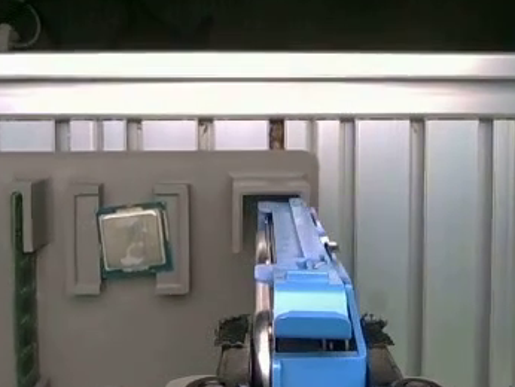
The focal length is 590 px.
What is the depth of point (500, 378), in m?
0.340
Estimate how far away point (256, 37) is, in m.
1.162
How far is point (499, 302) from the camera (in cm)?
33.8
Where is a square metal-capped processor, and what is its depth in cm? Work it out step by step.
Position in the image: (133, 240)
Opposite edges: (130, 206), (136, 273)
Apparent size = √((136 − 130)² + (273 − 206)²) = 67 px
True size ≈ 3.6 cm
Depth = focal length × true size / apparent size = 590 × 3.6 / 67 = 31.7 cm
